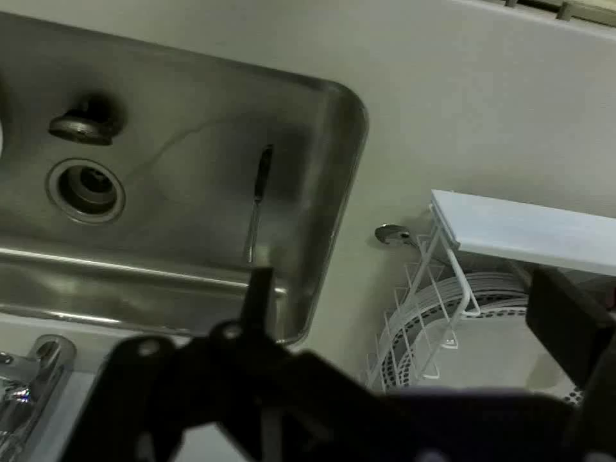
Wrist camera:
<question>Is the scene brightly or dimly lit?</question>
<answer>Dimly lit</answer>
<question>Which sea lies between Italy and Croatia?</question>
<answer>The Adriatic Sea</answer>
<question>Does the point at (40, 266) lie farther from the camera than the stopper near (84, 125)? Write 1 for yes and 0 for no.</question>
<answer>1</answer>
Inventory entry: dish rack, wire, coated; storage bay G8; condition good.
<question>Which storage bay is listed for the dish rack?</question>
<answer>The dish rack is listed in storage bay G8.</answer>
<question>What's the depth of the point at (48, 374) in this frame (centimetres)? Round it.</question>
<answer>65 centimeters</answer>
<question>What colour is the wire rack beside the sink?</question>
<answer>White</answer>
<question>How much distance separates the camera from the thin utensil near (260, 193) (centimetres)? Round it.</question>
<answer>72 centimeters</answer>
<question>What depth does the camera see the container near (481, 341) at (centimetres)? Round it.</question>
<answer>57 centimeters</answer>
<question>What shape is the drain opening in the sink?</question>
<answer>Round</answer>
